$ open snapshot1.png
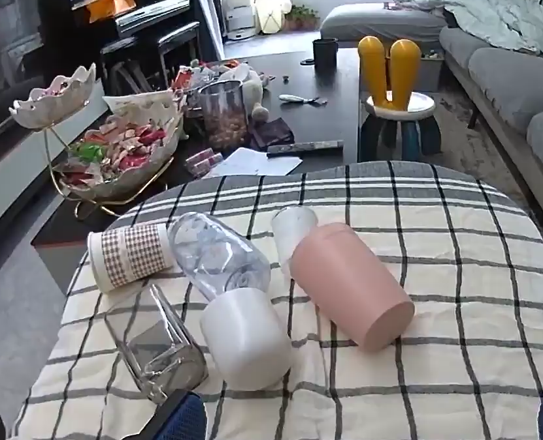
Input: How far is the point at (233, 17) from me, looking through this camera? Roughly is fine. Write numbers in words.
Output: four hundred fifty-four centimetres
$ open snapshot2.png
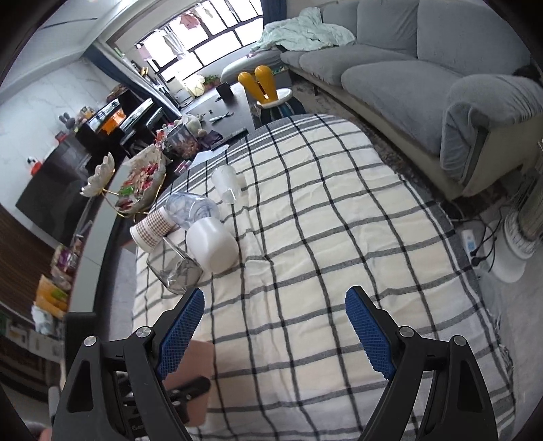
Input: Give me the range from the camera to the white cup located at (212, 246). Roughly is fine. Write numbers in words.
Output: twenty-nine centimetres
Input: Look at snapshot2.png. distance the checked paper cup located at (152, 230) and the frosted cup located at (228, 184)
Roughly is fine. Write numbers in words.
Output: twenty centimetres
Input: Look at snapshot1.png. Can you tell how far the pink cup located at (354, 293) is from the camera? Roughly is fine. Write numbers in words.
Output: thirty-three centimetres
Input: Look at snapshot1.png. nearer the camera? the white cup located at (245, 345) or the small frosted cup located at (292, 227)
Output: the white cup
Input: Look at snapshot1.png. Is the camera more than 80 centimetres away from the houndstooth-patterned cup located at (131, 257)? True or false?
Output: false
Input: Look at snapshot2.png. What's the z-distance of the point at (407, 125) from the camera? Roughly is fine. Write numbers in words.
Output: fifty-three centimetres
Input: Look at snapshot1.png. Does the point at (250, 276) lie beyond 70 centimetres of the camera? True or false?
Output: false
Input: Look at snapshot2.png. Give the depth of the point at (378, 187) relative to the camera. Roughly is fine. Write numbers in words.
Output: twenty-nine centimetres
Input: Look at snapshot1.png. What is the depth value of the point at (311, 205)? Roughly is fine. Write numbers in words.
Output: fifty-three centimetres
